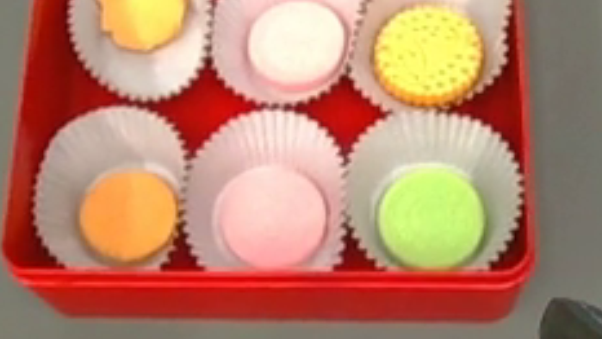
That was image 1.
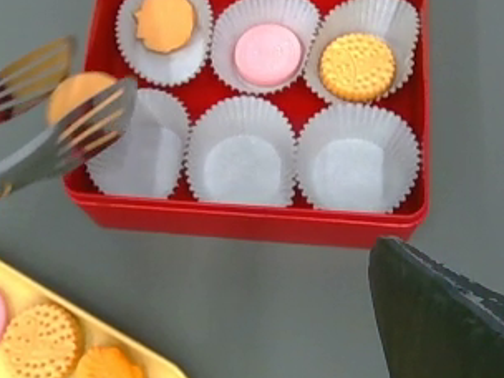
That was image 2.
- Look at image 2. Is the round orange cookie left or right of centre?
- right
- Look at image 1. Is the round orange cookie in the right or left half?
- right
